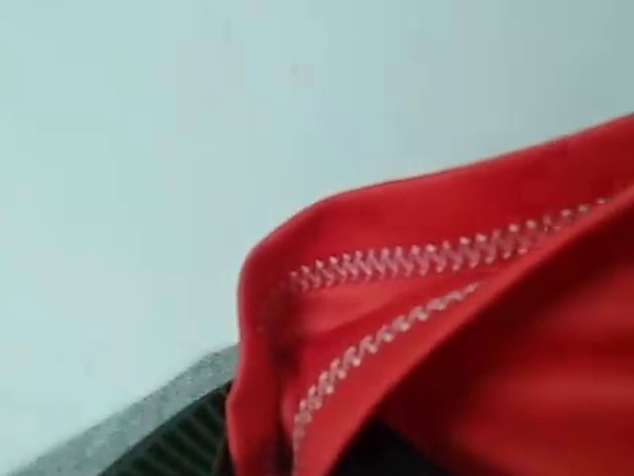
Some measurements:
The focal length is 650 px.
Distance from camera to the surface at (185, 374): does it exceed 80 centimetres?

No

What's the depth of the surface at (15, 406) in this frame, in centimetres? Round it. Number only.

39

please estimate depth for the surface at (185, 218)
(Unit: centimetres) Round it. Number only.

35

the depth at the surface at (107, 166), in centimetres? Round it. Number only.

33

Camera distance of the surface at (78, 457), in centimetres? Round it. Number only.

39

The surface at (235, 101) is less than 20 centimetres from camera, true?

No

